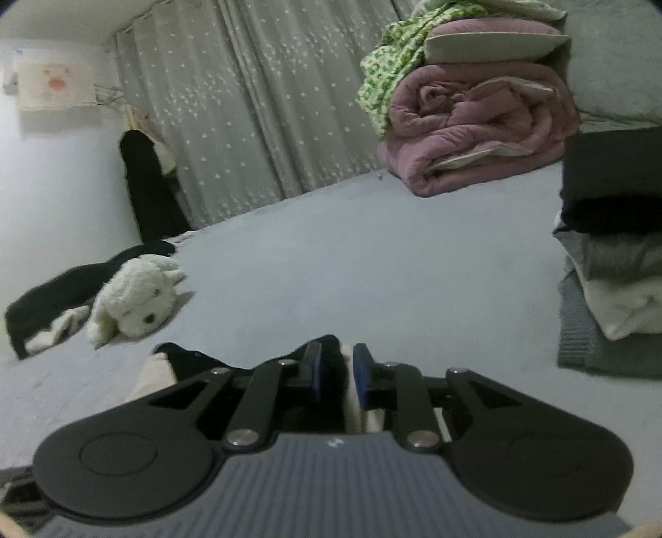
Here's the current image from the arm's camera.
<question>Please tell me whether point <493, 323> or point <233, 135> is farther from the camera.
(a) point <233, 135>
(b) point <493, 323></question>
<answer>a</answer>
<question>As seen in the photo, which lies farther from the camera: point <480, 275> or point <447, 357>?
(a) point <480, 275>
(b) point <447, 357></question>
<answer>a</answer>
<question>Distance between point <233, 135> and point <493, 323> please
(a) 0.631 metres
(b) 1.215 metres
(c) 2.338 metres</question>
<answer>c</answer>
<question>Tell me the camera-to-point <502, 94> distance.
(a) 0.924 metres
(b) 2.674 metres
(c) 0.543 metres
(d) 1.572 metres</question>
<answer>c</answer>
